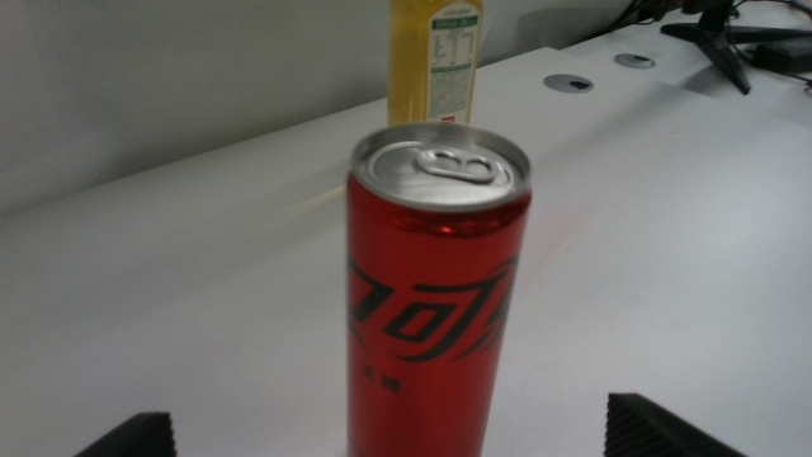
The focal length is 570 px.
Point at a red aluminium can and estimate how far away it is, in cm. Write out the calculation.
Pixel: (434, 298)
Edges: (348, 289), (513, 289)
Size in pixels = 513 - 348 = 165 px
Physical size ≈ 5.3 cm
Distance from the camera = focal length × physical size / size in pixels = 570 × 5.3 / 165 = 18.3 cm
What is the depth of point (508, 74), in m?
0.598
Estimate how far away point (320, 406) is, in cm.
25.6
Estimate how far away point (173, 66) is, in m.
0.408
